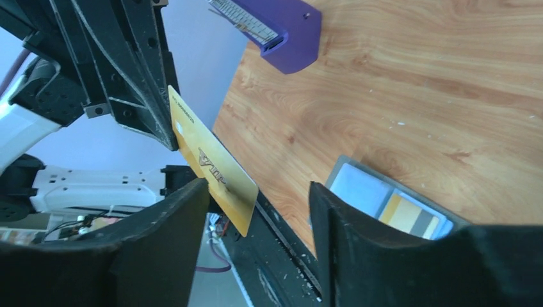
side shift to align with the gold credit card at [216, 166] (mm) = 23 left
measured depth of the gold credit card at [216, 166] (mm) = 149
